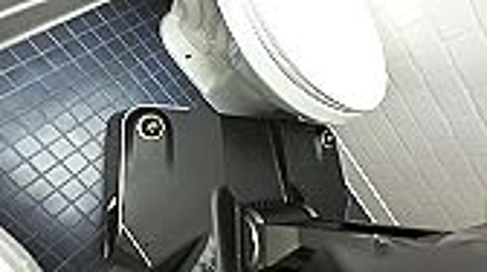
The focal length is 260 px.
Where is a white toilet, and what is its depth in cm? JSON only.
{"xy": [271, 56], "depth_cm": 55.0}
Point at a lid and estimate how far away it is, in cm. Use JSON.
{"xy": [317, 36], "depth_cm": 57.4}
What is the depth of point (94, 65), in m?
0.77
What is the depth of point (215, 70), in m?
0.93
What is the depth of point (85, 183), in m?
0.70
